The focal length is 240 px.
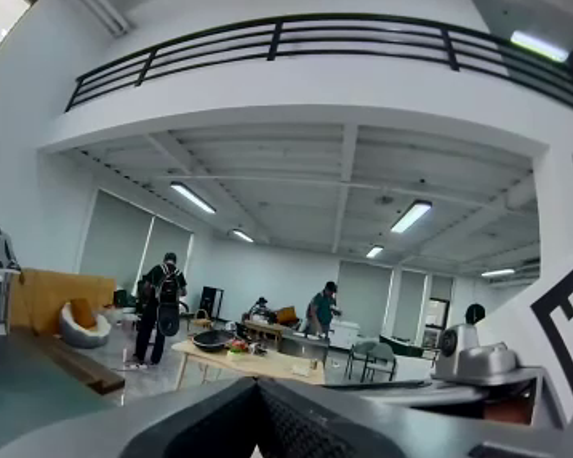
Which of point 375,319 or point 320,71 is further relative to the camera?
point 375,319

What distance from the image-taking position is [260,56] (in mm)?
1903

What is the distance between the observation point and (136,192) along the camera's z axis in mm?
4093

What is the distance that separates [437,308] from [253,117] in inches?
240.61

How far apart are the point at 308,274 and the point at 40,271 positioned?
16.146 feet

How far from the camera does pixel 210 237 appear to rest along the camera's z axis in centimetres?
563.2

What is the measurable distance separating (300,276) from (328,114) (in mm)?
4220

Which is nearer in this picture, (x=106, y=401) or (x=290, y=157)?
(x=106, y=401)

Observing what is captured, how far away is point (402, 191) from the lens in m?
2.362

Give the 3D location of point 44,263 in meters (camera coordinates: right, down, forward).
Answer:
(-3.382, 0.381, 2.374)

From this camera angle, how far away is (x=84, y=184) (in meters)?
2.988

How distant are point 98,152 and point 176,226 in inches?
109.05

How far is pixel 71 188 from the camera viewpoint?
2.771m

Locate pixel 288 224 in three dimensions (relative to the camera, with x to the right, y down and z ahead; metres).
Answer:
(0.053, -0.086, 5.003)

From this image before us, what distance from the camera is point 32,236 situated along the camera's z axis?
2.205 m

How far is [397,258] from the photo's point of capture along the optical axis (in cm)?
542.3

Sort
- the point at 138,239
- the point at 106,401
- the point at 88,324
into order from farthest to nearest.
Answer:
the point at 138,239 → the point at 88,324 → the point at 106,401

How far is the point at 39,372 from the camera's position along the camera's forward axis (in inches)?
45.59

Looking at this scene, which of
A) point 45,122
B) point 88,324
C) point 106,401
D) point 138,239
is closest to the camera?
point 106,401

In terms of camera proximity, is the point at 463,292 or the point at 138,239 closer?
the point at 138,239

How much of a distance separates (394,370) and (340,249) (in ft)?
9.343

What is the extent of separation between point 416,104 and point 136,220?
4.755 meters

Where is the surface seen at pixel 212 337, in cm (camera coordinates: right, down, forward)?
(-67.6, 100.0, 201.5)
